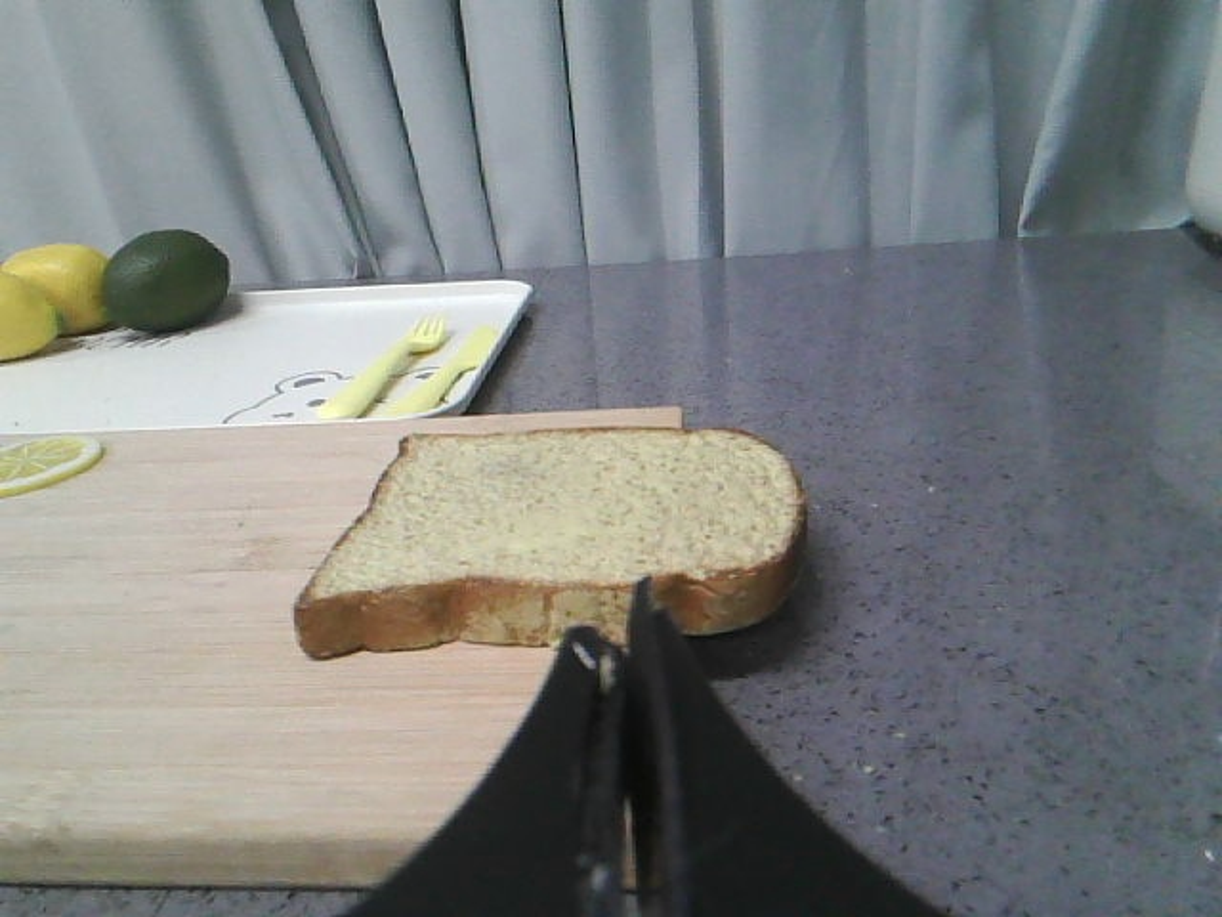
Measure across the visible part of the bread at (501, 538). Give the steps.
Physical span ≈ 13.9 cm
Edge pixels: (335, 547), (804, 522)
Span in the image = √((804 - 335)² + (547 - 522)²) = 470 px
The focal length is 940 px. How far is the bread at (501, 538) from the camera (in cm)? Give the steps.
Distance = focal length · physical span / span in the image = 940 · 13.9 / 470 = 27.8 cm
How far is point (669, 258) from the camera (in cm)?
76.9
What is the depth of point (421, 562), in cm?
26.9
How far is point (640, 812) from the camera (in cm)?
9.5
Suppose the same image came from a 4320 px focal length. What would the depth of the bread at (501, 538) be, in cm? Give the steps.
Distance = focal length · physical span / span in the image = 4320 · 13.9 / 470 = 127.8 cm
